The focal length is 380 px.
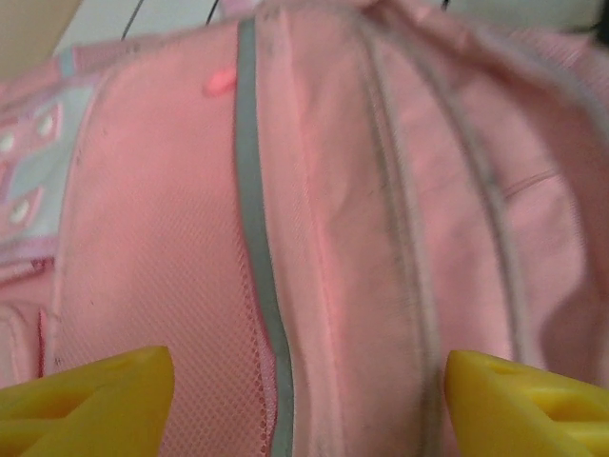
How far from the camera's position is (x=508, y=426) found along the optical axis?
0.221ft

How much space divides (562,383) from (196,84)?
0.182 metres

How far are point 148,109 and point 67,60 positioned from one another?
151 millimetres

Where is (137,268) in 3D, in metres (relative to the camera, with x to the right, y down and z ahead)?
(-0.069, 0.016, 0.156)

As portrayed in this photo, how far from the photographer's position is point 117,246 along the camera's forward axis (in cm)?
16.4

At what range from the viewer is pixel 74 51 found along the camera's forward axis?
0.932ft

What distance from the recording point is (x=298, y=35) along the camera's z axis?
0.160m

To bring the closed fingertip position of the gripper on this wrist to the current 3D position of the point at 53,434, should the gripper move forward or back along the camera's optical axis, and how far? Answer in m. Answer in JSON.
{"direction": "back", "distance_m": 0.037}

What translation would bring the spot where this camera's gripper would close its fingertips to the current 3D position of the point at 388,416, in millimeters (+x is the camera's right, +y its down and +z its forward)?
(21, 15, 6)

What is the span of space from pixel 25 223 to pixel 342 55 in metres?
0.180

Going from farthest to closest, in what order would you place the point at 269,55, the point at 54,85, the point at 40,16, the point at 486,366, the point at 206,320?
the point at 40,16
the point at 54,85
the point at 269,55
the point at 206,320
the point at 486,366

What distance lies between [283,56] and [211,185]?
6.2 cm

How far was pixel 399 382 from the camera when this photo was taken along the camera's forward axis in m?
0.101

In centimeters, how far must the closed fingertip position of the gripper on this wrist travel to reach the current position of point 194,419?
5.5

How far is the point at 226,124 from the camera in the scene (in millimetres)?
168

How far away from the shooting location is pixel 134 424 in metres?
0.074

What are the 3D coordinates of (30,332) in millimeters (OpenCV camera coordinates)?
(-121, 45, 166)

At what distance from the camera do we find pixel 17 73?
15.91 inches

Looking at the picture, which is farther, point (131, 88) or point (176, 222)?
point (131, 88)

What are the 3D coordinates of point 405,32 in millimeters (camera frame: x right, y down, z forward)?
(50, -96, 181)

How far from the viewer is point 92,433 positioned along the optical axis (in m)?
0.060

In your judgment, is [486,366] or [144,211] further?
[144,211]

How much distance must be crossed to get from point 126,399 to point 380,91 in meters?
0.119

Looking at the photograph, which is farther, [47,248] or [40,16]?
[40,16]

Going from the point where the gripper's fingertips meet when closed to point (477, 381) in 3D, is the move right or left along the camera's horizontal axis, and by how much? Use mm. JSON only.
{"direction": "right", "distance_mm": 35}

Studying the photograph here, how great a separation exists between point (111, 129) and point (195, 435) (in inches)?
5.96

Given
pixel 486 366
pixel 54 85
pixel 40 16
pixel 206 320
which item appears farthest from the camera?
pixel 40 16
